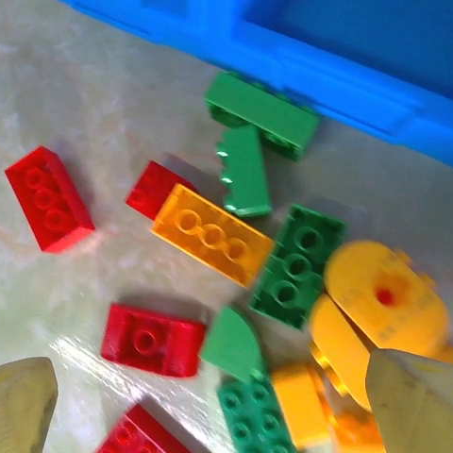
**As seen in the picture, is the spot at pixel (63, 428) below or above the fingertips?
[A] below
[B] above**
A

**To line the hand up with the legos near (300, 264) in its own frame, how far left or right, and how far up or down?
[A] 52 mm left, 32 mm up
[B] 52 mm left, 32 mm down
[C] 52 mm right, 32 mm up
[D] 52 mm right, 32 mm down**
D

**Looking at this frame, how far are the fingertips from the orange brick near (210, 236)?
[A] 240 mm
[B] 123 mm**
B

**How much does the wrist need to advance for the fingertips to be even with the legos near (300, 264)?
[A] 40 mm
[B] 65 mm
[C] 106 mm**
C

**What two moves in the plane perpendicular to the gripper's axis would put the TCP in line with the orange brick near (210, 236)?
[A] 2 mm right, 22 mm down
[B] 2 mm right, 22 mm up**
A

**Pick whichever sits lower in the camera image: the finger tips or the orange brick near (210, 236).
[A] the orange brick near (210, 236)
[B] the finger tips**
B

